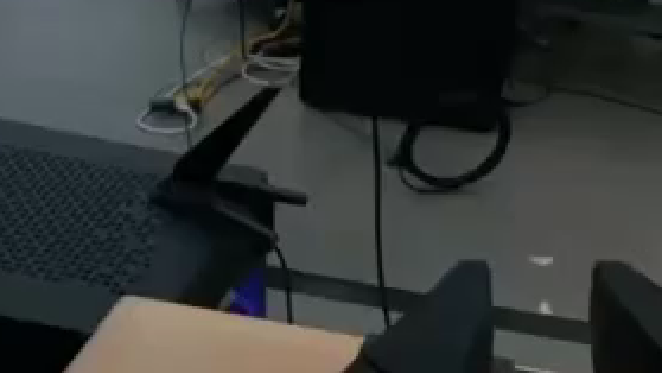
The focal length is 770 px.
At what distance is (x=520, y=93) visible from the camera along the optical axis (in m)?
2.690

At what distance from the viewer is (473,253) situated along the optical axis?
6.267ft

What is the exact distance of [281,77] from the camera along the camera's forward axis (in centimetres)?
265.5

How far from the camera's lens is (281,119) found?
2.440 meters

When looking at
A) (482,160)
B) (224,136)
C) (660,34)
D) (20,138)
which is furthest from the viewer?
(660,34)

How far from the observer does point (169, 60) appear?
2742mm

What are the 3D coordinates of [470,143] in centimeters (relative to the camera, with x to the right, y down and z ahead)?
(44.0, -13.3, 237.2)

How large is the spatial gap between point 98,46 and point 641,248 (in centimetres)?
192.6

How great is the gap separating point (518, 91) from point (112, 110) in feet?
4.399

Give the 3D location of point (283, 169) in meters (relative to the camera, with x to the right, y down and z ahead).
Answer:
(-0.121, -0.047, 2.201)

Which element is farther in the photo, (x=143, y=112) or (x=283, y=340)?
(x=143, y=112)

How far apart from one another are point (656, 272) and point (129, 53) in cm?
188.3

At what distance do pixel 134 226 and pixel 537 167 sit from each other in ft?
5.738

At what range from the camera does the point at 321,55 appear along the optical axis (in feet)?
7.910

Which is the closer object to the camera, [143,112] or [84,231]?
[84,231]

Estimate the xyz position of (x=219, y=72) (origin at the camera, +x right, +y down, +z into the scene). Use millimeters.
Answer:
(-354, -377, 2648)

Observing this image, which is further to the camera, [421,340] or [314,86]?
[314,86]

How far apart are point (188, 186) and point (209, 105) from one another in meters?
1.750

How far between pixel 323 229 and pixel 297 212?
0.096m

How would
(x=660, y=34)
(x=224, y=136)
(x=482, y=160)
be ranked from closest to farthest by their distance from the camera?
(x=224, y=136) → (x=482, y=160) → (x=660, y=34)

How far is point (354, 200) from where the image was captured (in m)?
2.091

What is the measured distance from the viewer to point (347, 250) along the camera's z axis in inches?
75.25

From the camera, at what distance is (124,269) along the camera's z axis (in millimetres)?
667
